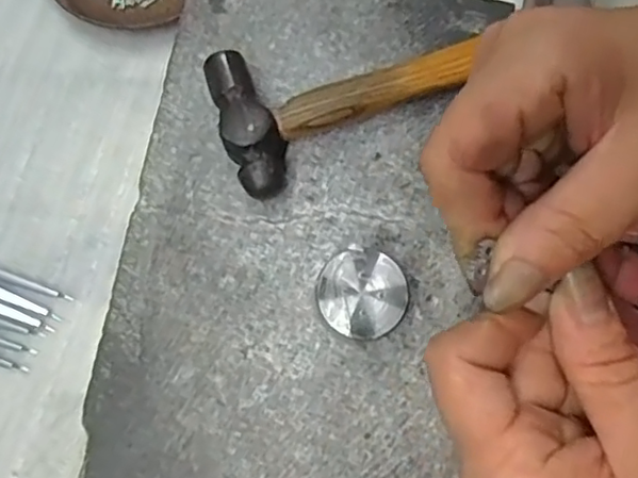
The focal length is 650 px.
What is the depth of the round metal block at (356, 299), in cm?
24.9
